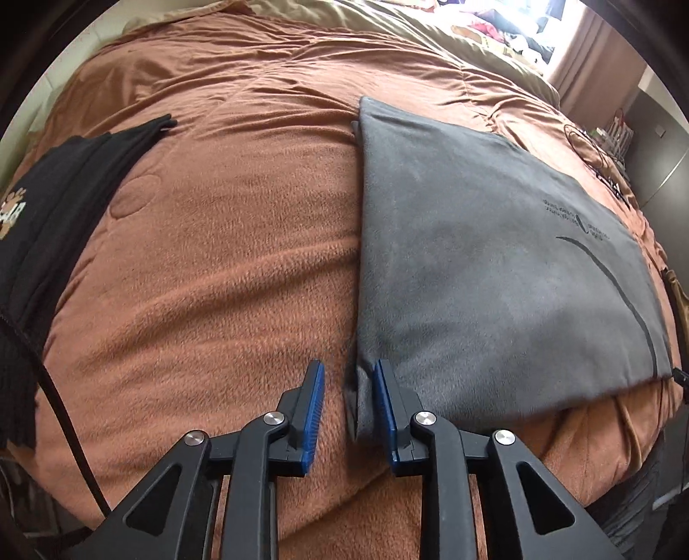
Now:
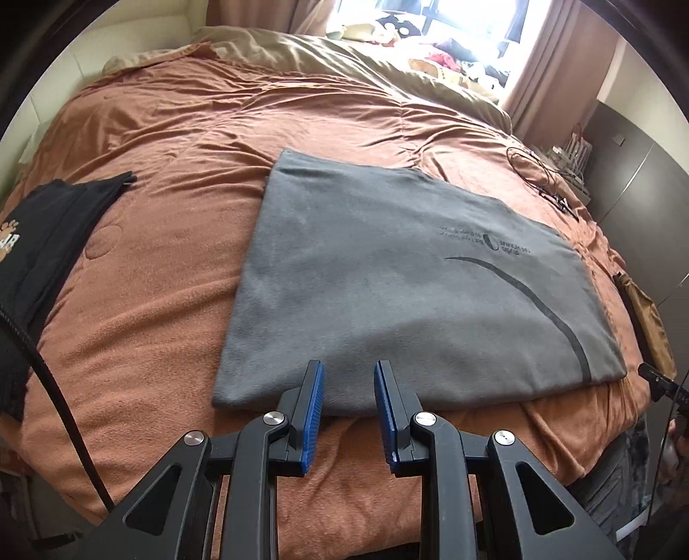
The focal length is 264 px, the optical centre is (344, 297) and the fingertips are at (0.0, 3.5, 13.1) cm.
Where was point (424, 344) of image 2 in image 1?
[565, 334]
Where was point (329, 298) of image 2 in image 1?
[473, 277]
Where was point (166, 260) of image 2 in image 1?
[233, 215]
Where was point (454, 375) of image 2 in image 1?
[588, 369]
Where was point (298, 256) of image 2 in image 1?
[424, 219]
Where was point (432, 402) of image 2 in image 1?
[569, 398]
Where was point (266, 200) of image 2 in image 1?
[369, 147]
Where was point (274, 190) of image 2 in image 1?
[375, 137]
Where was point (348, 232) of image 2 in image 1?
[467, 196]
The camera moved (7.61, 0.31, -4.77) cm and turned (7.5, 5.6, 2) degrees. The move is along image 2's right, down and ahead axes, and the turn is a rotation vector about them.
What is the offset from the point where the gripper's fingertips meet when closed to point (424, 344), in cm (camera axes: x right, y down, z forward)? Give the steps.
Match in image 1: (565, 334)
Lens distortion: too large to triangulate
Depth ≈ 19.2 cm
Right of the camera ≈ 6.1 cm
Down from the camera ≈ 3.6 cm
Offset = (right, down, depth) - fingertips = (6.1, 3.6, 19.2) - (0.0, 3.5, 13.1) = (6.1, 0.1, 6.1) cm
Is that point where the fingertips would close? no
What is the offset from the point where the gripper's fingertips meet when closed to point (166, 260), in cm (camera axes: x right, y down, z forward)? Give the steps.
Match in image 1: (233, 215)
Lens distortion: too large to triangulate
Depth ≈ 20.3 cm
Right of the camera ≈ -16.6 cm
Down from the camera ≈ -3.4 cm
Offset = (right, down, depth) - fingertips = (-16.6, -3.4, 20.3) - (0.0, 3.5, 13.1) = (-16.6, -6.9, 7.2) cm
Is that point where the fingertips would close? no
